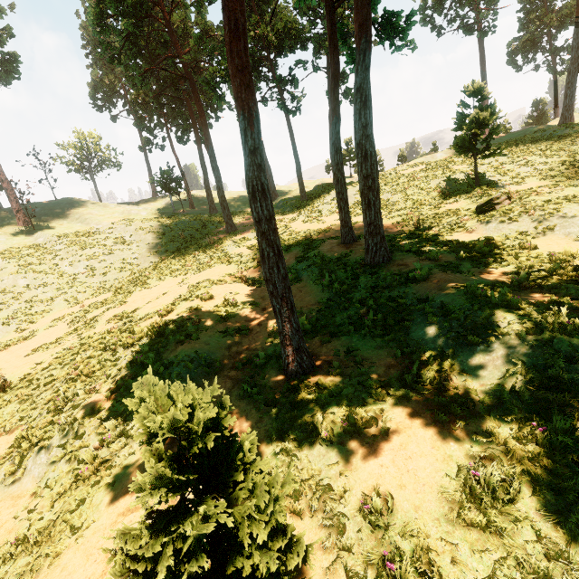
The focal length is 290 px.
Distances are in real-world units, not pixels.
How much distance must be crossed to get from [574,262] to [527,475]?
8.08 metres

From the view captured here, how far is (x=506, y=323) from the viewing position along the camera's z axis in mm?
6145

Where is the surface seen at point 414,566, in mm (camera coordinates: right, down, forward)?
(1547, 3423, 3574)

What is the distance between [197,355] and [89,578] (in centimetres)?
519

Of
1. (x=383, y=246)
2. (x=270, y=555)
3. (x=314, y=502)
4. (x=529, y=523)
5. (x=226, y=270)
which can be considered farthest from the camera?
(x=226, y=270)

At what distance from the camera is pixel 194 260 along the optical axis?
891 inches

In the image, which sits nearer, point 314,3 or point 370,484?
point 370,484

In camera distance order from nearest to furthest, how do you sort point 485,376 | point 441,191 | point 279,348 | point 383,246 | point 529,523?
point 529,523
point 485,376
point 279,348
point 383,246
point 441,191

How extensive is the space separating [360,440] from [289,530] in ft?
9.87

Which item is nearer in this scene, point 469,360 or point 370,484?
point 370,484

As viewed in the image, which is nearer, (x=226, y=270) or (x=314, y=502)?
(x=314, y=502)

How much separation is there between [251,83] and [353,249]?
1000 centimetres

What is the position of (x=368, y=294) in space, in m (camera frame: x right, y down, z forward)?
(2.81, 0.18, 10.27)

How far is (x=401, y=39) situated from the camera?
43.6ft

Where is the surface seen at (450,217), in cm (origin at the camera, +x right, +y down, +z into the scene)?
(915, -410, 1650)

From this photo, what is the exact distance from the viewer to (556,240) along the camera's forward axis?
1117 centimetres

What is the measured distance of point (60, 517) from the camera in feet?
19.0

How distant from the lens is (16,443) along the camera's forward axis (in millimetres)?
8680

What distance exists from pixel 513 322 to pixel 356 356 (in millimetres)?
3442

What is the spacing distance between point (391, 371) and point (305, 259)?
9.80 meters

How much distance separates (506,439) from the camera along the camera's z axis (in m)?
4.46

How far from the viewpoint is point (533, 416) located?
446cm

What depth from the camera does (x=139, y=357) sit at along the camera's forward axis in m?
9.73
